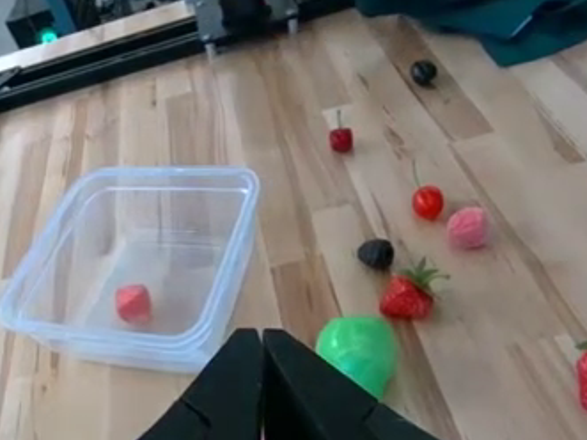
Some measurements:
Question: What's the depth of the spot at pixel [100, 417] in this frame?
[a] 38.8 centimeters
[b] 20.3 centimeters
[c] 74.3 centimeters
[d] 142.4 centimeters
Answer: [a] 38.8 centimeters

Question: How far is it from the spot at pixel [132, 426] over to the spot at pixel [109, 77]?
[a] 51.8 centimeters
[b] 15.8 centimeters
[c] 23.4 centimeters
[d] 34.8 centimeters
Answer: [a] 51.8 centimeters

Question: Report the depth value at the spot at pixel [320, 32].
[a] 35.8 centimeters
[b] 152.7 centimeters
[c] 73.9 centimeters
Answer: [c] 73.9 centimeters

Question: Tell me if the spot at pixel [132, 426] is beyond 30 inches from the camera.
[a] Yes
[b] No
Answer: [b] No

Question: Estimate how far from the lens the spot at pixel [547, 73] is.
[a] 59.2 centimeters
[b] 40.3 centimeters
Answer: [a] 59.2 centimeters

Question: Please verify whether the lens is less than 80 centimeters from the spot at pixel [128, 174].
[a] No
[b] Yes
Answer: [b] Yes

